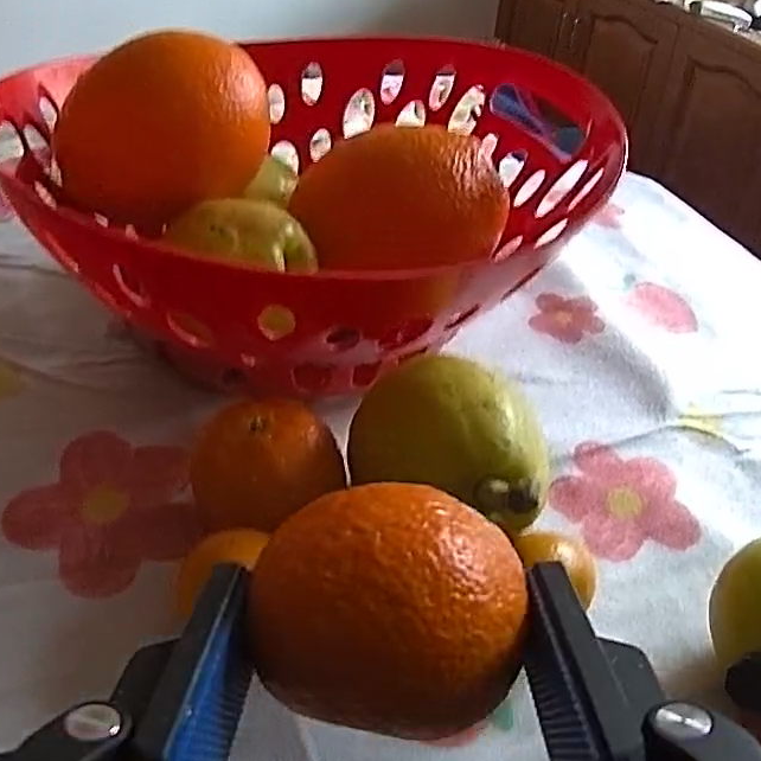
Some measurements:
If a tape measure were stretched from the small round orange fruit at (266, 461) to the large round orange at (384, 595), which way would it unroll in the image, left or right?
right
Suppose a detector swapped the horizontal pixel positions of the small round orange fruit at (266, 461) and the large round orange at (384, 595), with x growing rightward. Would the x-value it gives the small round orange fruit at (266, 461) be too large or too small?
too large
